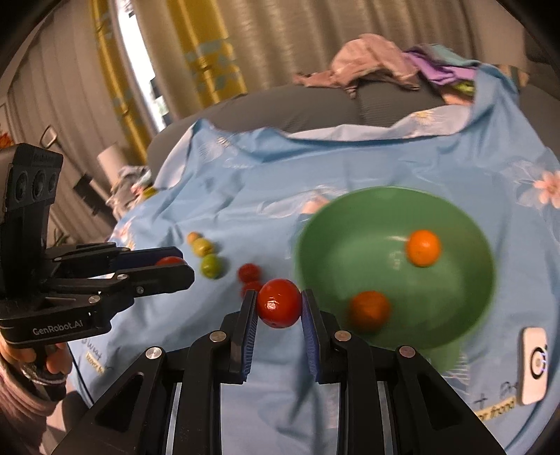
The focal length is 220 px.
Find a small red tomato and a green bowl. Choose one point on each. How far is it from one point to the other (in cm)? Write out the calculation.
Small red tomato: at (279, 299), depth ≈ 10.5 cm
Green bowl: at (350, 245), depth ≈ 26.9 cm
Gap across the image ≈ 9.6 cm
Depth gap = 26.9 − 10.5 = 16.4 cm
Straight-line distance = √(gap across the image² + depth gap²) = √(9.6² + 16.4²) = 19.0 cm
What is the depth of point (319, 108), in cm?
50.6
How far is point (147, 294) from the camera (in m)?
0.109
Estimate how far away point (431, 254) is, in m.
0.204
